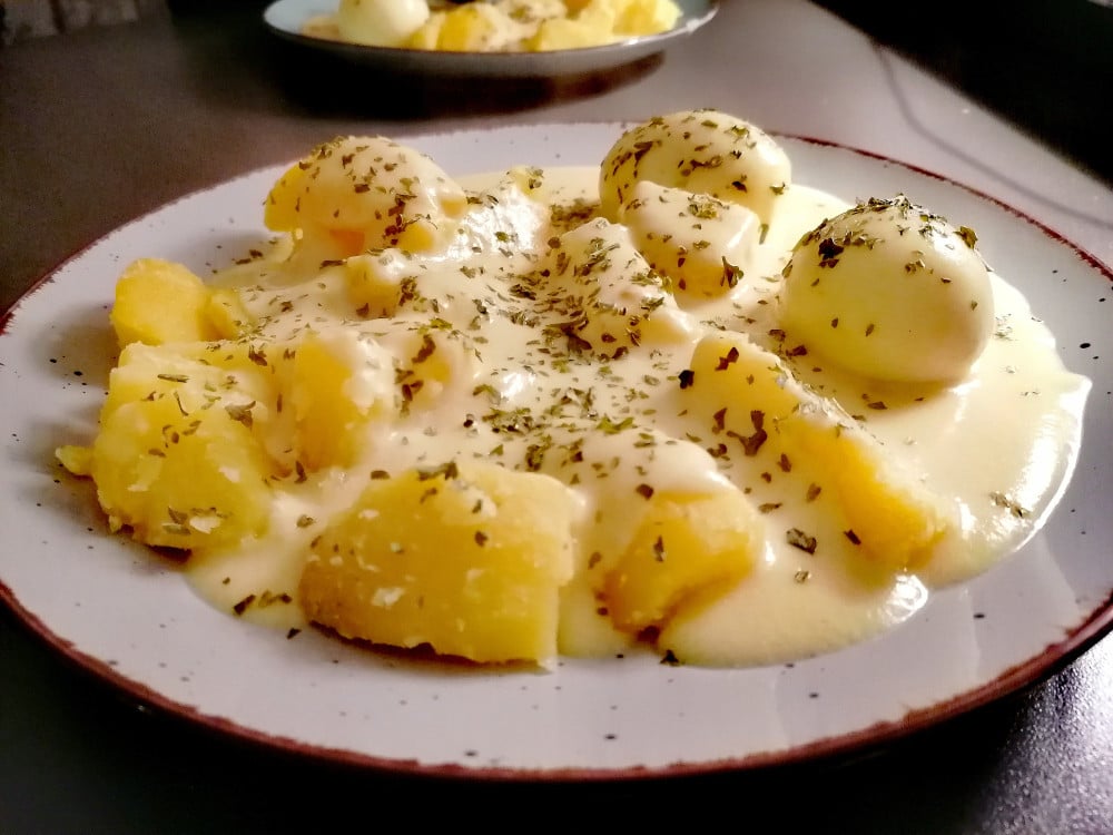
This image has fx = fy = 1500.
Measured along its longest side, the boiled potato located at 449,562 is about 5.5 cm.
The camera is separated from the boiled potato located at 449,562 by 30.2 cm.
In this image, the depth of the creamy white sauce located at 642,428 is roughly 34.4 cm.
